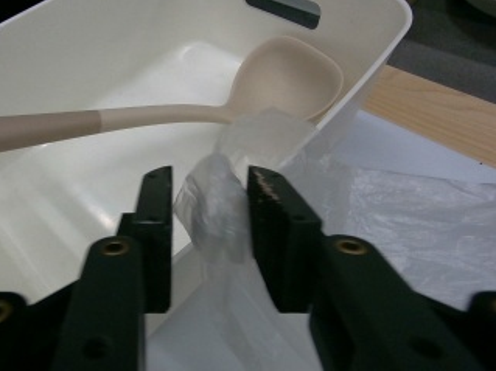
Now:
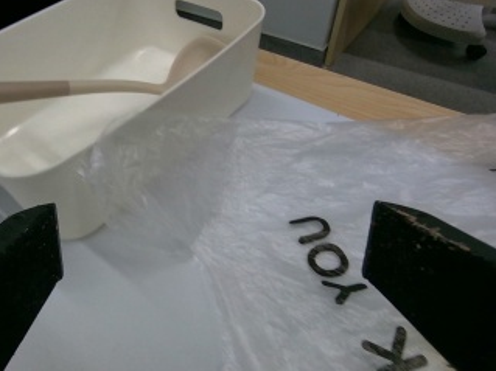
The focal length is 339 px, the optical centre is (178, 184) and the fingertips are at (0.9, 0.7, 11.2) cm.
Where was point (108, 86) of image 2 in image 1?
[156, 116]
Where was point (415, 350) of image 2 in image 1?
out of view
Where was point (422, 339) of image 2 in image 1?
out of view
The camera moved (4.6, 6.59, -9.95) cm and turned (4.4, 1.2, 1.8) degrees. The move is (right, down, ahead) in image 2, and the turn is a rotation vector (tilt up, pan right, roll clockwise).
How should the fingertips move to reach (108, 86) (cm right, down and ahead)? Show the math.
In image 1: (156, 116)
Lens distortion: small
Without the rotation = (156, 116) rotated by (-4.4, -1.2, -1.8) degrees = (147, 143)
Disparity in y = 143 - 86 = 57 px
Pixels from centre = 143 - 184 = -41 px
Depth = (focal length * move down - pixels from centre * move ahead) / disparity = (339 * 6.59 - (-41) * (-9.95)) / 57 = (2234.01 - 407.95) / 57 = 1826.06 / 57 = 32.0 cm
Right of the camera = (x - centre x) * depth / focal length = (108 - 178) * 32.0 / 339 = -6.6 cm
Down from the camera = (y - centre y) * depth / focal length = (86 - 184) * 32.0 / 339 = -9.3 cm
Offset = (right, down, depth) - fingertips = (-6.6, -9.3, 32.0) - (0.9, 0.7, 11.2) = (-7.5, -10.0, 20.8) cm
Between the fingers? no
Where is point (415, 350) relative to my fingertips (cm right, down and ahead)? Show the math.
In image 1: out of view, so can't triangulate
Depth: about 19.6 cm
Right of the camera: about 13.9 cm
Down from the camera: about 9.7 cm
Offset = (right, down, depth) - fingertips = (13.9, 9.7, 19.6) - (0.9, 0.7, 11.2) = (13.0, 9.0, 8.4) cm
Between the fingers? no
